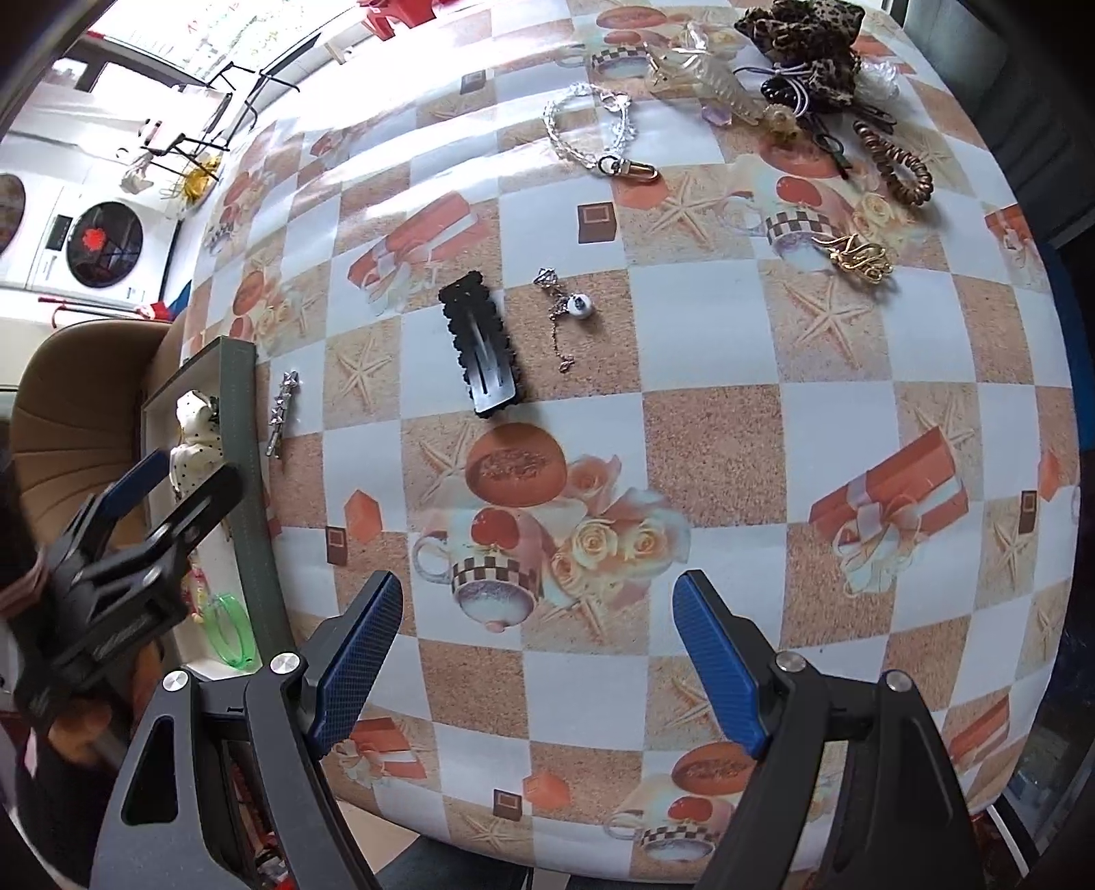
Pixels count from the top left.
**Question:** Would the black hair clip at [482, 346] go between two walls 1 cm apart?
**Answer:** no

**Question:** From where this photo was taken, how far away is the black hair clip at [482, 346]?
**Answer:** approx. 20.8 cm

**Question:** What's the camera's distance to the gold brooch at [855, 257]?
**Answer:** approx. 14.8 cm

